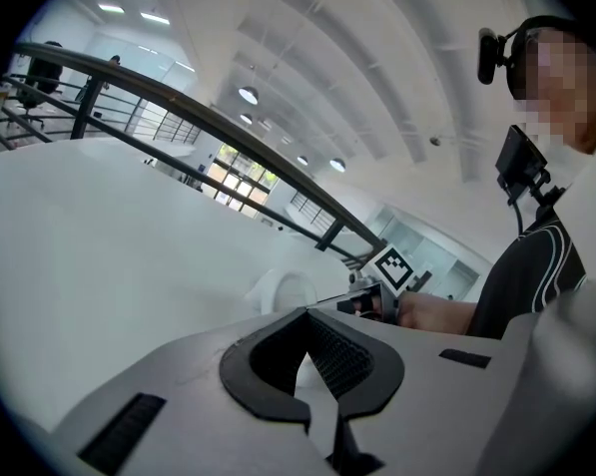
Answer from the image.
Measured from the camera, the farther of the point at (333,355) and the point at (353,186) is the point at (353,186).
The actual distance between the point at (353,186) and the point at (401,120) is close to two hundred seventy-nine centimetres.
Measured from the camera, the farther of the point at (401,120) and the point at (338,103) is the point at (338,103).
Of the point at (306,131) and the point at (419,158), the one in front from the camera's view is the point at (419,158).
Measured from the camera, the point at (276,182) is seven hundred six centimetres away.
The estimated distance from the point at (419,158) to the point at (333,355) is five hundred forty-seven centimetres.
